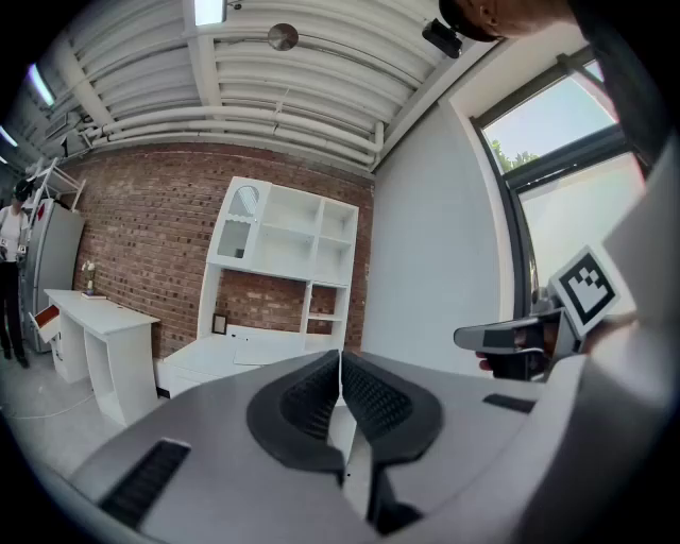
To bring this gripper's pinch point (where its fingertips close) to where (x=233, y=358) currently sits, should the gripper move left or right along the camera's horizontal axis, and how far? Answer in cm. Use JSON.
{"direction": "left", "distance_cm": 58.8}

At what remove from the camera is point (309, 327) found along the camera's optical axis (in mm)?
1349

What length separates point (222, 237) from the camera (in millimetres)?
910

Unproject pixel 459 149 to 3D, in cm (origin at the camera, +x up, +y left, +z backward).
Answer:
(76.8, -74.6, -71.0)

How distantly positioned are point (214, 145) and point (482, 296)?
2.558m

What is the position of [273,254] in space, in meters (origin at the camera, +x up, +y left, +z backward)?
(0.147, 0.538, -1.252)

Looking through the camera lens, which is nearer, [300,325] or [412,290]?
[412,290]

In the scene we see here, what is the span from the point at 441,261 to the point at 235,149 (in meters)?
2.132

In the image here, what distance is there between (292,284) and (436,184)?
52.54 inches

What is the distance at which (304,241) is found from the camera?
50.65 inches

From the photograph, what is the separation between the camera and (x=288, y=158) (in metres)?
1.448

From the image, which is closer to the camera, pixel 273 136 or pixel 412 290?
pixel 412 290

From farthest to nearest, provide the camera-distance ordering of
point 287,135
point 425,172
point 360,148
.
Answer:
point 360,148
point 287,135
point 425,172

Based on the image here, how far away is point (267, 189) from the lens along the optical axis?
3.371ft

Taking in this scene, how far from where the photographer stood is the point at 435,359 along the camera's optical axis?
73.6 cm

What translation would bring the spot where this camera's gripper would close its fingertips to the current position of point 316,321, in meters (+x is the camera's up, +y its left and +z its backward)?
(-0.380, 0.214, -1.263)

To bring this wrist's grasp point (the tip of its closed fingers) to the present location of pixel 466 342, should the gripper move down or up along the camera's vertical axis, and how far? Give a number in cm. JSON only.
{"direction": "down", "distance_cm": 2.2}

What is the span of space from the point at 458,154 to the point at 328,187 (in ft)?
3.943

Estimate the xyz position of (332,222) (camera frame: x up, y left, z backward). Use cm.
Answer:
(46.5, 6.9, -145.0)

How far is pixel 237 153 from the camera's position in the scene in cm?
127.0

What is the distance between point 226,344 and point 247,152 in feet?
5.895

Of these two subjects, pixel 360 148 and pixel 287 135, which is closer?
pixel 287 135

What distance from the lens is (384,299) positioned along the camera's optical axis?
4.197 ft

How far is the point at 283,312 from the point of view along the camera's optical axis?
1.291 metres

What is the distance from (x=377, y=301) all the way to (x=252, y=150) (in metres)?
1.983

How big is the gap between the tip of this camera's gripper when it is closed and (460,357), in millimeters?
833

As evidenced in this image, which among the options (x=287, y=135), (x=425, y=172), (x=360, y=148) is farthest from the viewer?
(x=360, y=148)
